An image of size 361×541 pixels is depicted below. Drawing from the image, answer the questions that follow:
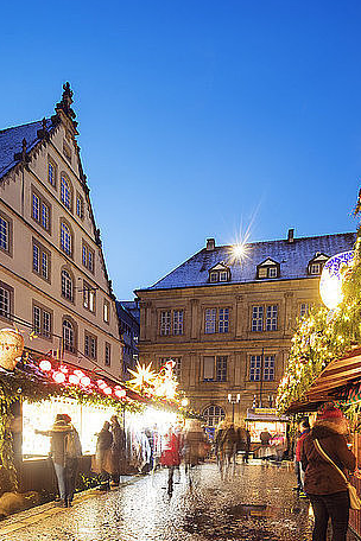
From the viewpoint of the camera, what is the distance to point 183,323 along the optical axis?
46684 millimetres

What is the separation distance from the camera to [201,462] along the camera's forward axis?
2852 cm

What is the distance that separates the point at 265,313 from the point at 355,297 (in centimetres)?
3986

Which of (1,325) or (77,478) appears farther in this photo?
(1,325)

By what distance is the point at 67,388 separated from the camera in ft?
42.5

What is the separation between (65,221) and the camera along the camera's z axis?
26.5m

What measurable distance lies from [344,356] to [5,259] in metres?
16.0

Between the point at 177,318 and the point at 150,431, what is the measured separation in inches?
966

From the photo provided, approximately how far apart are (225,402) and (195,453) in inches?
857

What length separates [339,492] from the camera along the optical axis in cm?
683

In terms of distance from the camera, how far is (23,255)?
21.8 metres

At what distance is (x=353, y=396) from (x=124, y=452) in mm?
11314

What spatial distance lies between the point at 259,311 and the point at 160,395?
1995cm

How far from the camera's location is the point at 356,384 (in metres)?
9.13

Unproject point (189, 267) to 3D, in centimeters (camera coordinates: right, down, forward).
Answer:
(73, -26, 4910)

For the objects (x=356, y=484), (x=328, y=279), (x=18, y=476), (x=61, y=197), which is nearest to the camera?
(x=328, y=279)

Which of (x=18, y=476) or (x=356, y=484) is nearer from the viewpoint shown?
(x=356, y=484)

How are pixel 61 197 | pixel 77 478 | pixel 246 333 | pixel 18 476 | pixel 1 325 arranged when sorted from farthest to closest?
pixel 246 333 > pixel 61 197 > pixel 1 325 > pixel 77 478 > pixel 18 476

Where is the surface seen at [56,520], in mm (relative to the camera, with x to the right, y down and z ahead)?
(-2150, 4318, 10493)

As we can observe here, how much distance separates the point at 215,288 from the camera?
45706 millimetres

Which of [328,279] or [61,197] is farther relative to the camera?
[61,197]

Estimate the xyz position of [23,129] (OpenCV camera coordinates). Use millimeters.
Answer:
(-7096, -6340, 26332)

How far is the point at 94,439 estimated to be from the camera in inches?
658
